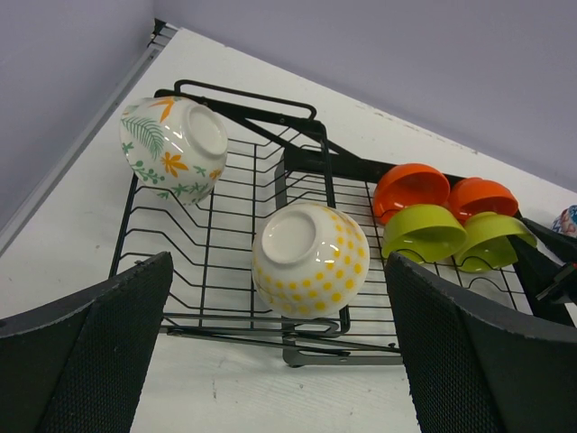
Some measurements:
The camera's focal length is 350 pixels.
### fingertips—the leaf-patterned bowl distance? Give it in cm.
18.9 cm.

### The yellow-dotted bowl at (311, 260): left or right of the hand?
Right.

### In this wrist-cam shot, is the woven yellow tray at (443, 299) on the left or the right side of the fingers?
The camera can't see the woven yellow tray from here.

